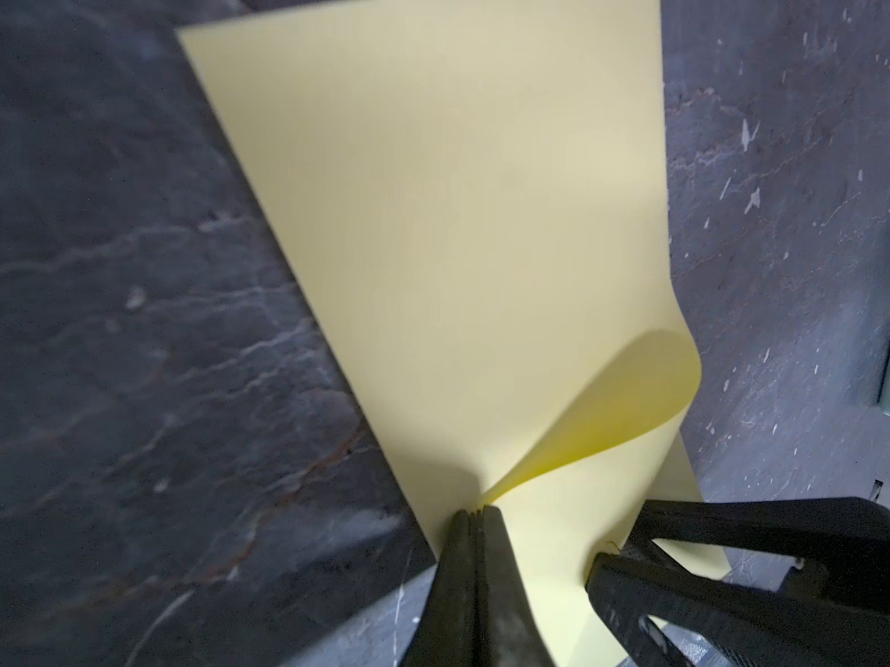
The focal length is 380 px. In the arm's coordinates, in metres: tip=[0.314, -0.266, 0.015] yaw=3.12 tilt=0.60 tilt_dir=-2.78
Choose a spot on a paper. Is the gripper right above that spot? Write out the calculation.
Paper: at (446, 136)
Spot straight below the gripper: (465, 527)
Gap right in the image ≈ -0.007 m
Gap up in the image ≈ 0.086 m
Image right, in the arm's axes = (cos(yaw), sin(yaw)) = (cos(3.12), sin(3.12)) = (-1.000, 0.022)
Image up, in the arm's axes = (-sin(yaw), cos(yaw)) = (-0.022, -1.000)
Move = gap right × image right + gap up × image up = -0.007 × (-1.000, 0.022) + 0.086 × (-0.022, -1.000) = (0.005, -0.086) m
New position = tip + move = (0.314, -0.266) + (0.005, -0.086) = (0.319, -0.352) m
Distance to move = √(0.005² + (-0.086)²) = 0.086 m
Lined up (within 0.02 m)? 0.086 ≥ 0.02, so no
